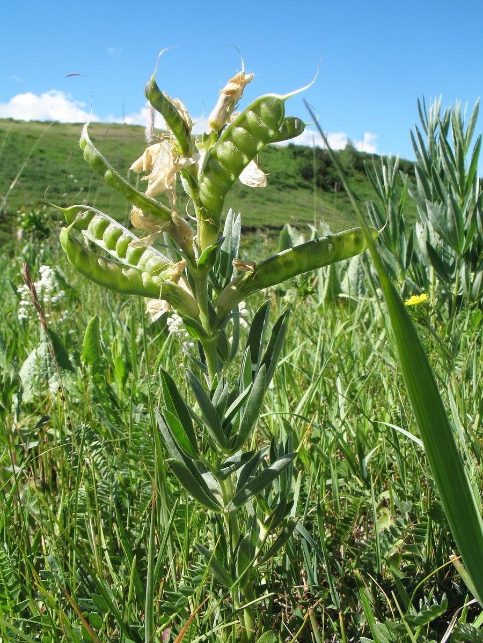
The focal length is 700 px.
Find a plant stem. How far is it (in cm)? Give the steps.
Position in the image: (206, 323)
Endpoints: (198, 273), (212, 380)
Size in the image = √((212 − 198)² + (380 − 273)²) = 108 px
Physical size ≈ 4.4 cm
Depth = focal length × physical size / size in the image = 700 × 4.4 / 108 = 28.5 cm
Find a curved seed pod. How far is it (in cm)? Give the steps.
Position in the image: (292, 264)
Endpoints: (216, 302), (374, 229)
Size in the image = √((374 − 216)² + (302 − 229)²) = 174 px
Physical size ≈ 7.1 cm
Depth = focal length × physical size / size in the image = 700 × 7.1 / 174 = 28.6 cm
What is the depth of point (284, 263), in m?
0.285
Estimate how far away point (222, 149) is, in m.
0.262
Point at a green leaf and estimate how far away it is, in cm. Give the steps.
Position in the image: (179, 413)
Endpoints: (161, 366), (194, 456)
Size in the image = √((194 − 161)² + (456 − 366)²) = 96 px
Physical size ≈ 3.9 cm
Depth = focal length × physical size / size in the image = 700 × 3.9 / 96 = 28.4 cm
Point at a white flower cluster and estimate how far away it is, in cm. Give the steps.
Position in the image: (44, 293)
Endpoints: (19, 315), (57, 280)
Size in the image = √((57 − 19)² + (315 − 280)²) = 52 px
Physical size ≈ 4.7 cm
Depth = focal length × physical size / size in the image = 700 × 4.7 / 52 = 63.3 cm
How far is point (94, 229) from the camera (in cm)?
29.6
